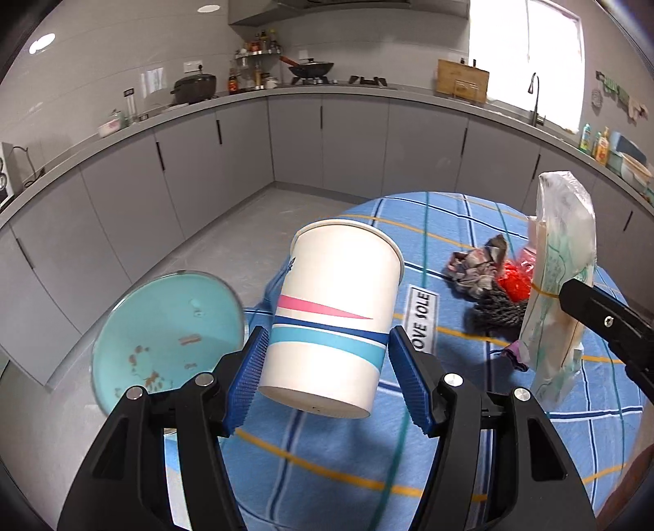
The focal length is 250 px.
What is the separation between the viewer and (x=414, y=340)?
219mm

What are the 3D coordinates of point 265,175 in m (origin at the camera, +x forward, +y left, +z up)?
(1.688, 0.444, 0.669)

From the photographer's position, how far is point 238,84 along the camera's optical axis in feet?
5.23

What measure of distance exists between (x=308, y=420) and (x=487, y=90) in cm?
189.4

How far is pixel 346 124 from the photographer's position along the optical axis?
4.255 feet

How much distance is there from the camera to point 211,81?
109.6cm

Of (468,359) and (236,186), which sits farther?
(236,186)

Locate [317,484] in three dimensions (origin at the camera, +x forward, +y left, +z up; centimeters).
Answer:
(12.7, 0.7, -14.9)

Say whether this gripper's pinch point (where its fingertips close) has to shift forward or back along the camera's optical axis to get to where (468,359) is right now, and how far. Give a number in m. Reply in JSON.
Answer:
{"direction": "forward", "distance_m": 0.071}

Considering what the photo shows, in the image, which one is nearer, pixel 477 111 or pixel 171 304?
pixel 171 304

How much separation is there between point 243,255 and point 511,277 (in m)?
1.24

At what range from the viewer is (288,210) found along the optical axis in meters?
1.62

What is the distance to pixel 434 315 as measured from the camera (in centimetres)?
24.3

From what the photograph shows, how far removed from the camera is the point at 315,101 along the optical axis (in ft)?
4.16

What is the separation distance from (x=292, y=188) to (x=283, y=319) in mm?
1798

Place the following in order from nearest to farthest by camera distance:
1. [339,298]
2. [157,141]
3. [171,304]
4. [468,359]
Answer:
[339,298]
[468,359]
[171,304]
[157,141]

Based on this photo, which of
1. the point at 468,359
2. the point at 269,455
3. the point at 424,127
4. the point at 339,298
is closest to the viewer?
the point at 339,298

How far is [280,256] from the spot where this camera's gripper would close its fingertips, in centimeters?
118.6

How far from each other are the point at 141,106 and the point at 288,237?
1359 millimetres

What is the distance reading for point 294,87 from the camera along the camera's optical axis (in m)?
1.26

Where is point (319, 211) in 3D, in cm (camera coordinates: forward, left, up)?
(161.0, 5.2, 37.5)

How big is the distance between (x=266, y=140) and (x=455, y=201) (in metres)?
1.50

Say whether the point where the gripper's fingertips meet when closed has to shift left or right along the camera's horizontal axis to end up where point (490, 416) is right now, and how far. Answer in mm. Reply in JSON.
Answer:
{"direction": "right", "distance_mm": 52}

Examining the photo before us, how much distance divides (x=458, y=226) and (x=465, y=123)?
103.8 cm

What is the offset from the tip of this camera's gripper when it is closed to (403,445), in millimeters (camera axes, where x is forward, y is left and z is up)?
(13, -54, -91)

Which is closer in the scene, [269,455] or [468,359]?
[269,455]

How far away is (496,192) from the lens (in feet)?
3.68
